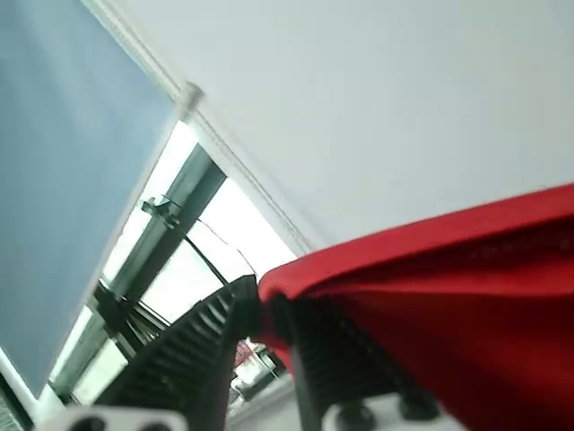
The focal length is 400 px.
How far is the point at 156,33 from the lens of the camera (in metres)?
0.673

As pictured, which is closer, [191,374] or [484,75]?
[191,374]

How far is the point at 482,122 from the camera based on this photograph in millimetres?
519

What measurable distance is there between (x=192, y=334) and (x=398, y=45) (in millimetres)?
530

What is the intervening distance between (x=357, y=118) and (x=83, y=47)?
510 millimetres

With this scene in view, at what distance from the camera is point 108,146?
2.532ft

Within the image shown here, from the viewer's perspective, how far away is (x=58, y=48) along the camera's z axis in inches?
29.57

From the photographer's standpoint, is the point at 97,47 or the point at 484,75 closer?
the point at 484,75

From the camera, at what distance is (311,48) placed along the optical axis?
579 millimetres

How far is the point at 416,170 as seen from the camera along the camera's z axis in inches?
22.27

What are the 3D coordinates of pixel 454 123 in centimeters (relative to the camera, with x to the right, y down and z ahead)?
(22.2, -12.2, 53.3)

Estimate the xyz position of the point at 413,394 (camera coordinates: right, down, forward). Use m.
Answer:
(0.025, 0.035, 0.080)

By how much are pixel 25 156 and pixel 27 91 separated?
0.145 metres

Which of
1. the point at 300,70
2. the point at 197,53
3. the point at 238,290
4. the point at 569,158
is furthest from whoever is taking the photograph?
the point at 197,53

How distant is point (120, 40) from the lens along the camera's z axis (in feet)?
2.252

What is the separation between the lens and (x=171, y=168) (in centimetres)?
101.5

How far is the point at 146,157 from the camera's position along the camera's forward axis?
74.0 centimetres

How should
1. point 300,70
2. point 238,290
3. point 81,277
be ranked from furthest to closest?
point 81,277 > point 300,70 > point 238,290

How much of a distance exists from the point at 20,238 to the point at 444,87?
3.214 ft

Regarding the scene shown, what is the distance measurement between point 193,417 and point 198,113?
64.6 cm

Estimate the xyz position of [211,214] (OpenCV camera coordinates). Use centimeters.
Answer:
(-19.7, -0.7, 107.4)

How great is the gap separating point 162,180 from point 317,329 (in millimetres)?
997

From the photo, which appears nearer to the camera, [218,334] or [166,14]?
[218,334]
